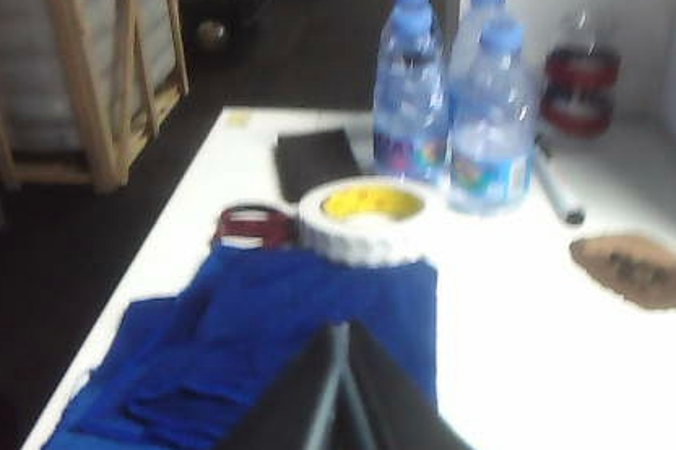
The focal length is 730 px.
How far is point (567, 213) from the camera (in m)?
0.607
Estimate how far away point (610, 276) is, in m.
0.550
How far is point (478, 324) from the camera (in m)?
0.513
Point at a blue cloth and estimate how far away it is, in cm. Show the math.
Location: (247, 361)
Edge pixels: (49, 437), (435, 279)
Size in pixels = sqrt((435 - 49)^2 + (437 - 279)^2) = 417 px
True size: about 26.6 cm
Depth = focal length * true size / size in pixels = 730 * 26.6 / 417 = 46.6 cm
